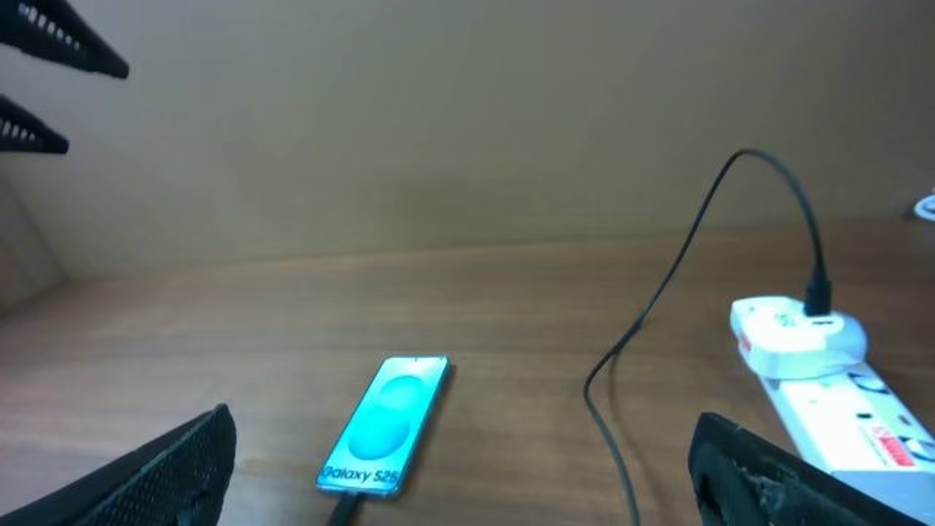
(1) Left/right offset of the phone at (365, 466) with respect to the end effector (meters)?
Solution: 0.07 left
(2) distance from camera to the phone (meters)? Number only.
Solution: 0.35
(3) How should the TCP move vertically in its camera image, up or down, to point straight at the phone?
Solution: down
